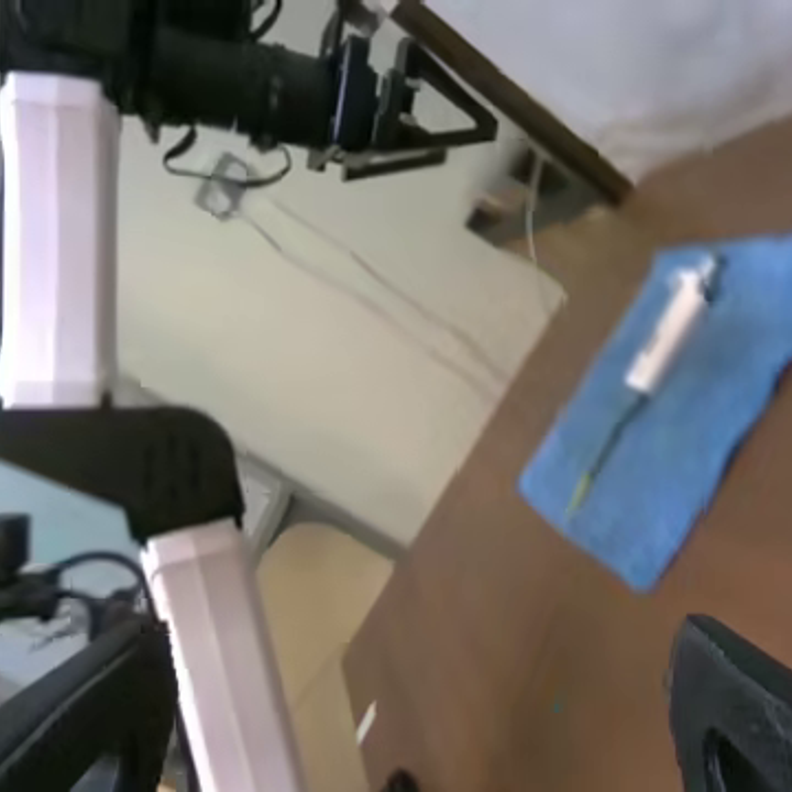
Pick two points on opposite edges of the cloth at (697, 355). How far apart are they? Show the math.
True size ~ 30.9 cm
Edges: (577, 543), (773, 238)
Size in pixels = sqrt((773 - 577)**2 + (543 - 238)**2) = 363 px
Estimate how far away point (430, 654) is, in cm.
76.3
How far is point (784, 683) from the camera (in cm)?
8.4
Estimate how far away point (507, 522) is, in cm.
77.4
